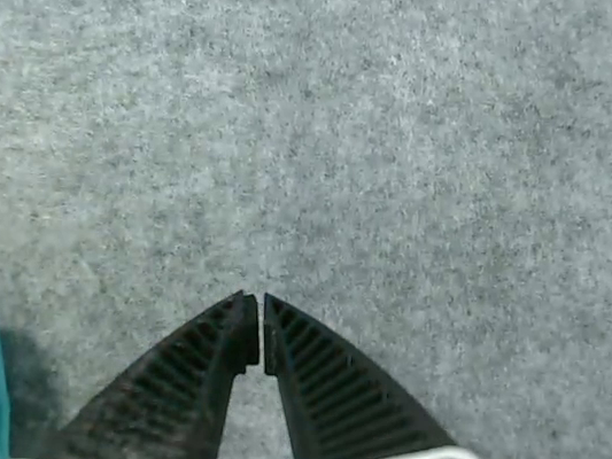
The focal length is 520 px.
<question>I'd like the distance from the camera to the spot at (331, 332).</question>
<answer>around 11.4 centimetres</answer>
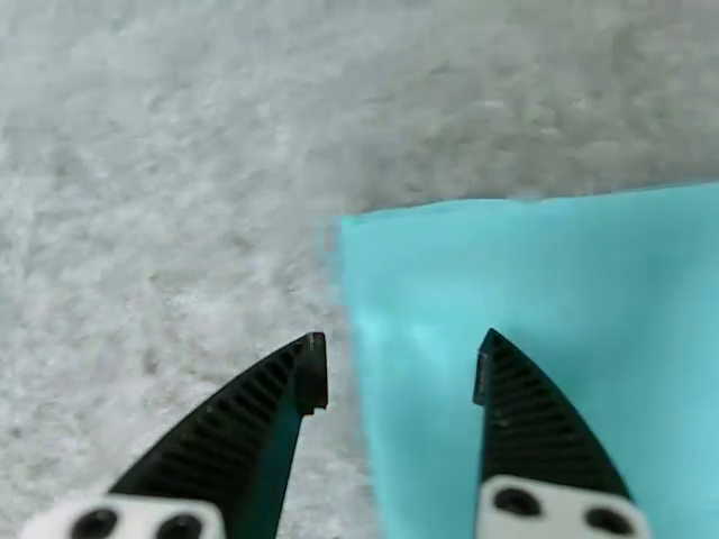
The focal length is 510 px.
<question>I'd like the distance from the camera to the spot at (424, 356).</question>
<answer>around 15.3 centimetres</answer>
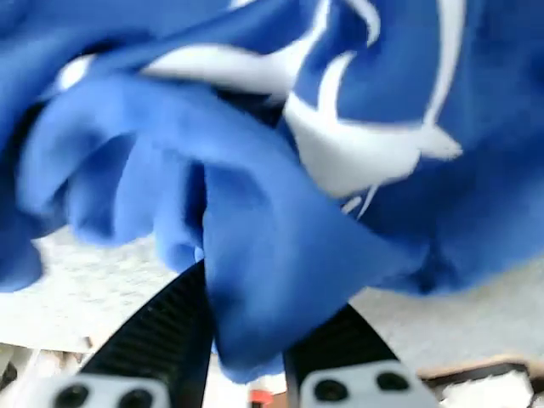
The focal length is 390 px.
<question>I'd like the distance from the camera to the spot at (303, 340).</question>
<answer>around 9.1 centimetres</answer>
